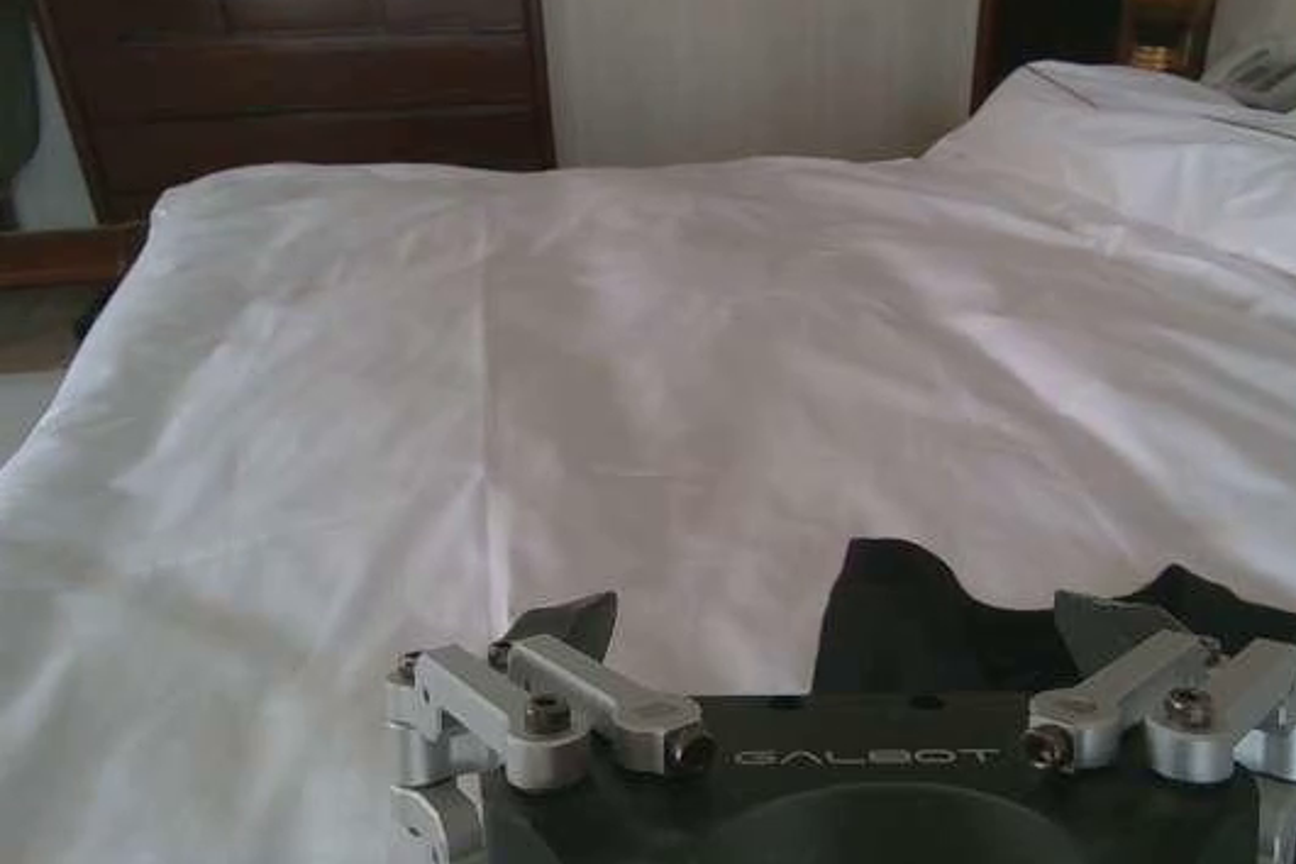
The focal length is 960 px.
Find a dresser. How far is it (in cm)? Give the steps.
Location: (279, 52)
Endpoints: (54, 77), (540, 16)
Apparent size = sqrt((540 - 54)^2 + (77 - 16)^2) = 490 px
Real size ≈ 113.8 cm
Depth = focal length * real size / apparent size = 960 * 113.8 / 490 = 223.0 cm
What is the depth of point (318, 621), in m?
0.449
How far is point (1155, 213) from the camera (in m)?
1.069
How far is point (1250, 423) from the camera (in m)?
0.627
